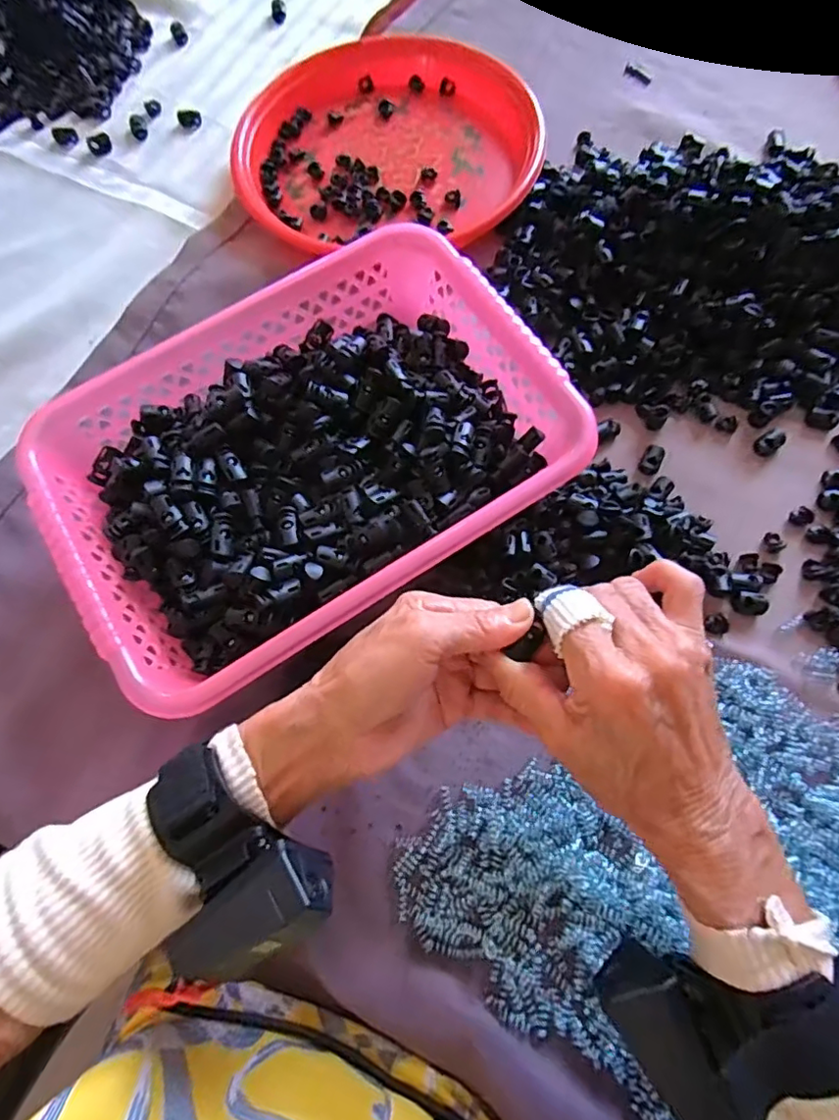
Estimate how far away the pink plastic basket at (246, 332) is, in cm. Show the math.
Opposite edges: (65, 592), (513, 309)
Physical span ≈ 34.9 cm
Apparent span = √((513 − 65)² + (592 − 309)²) = 530 px
Focal length ≈ 560 px
Depth = focal length × physical span ÷ apparent span = 560 × 34.9 ÷ 530 = 36.9 cm
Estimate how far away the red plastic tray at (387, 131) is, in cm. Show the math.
Opposite edges: (230, 149), (545, 149)
Physical span ≈ 27.4 cm
Apparent span = 545 − 230 = 315 px
Depth = focal length × physical span ÷ apparent span = 560 × 27.4 ÷ 315 = 48.7 cm
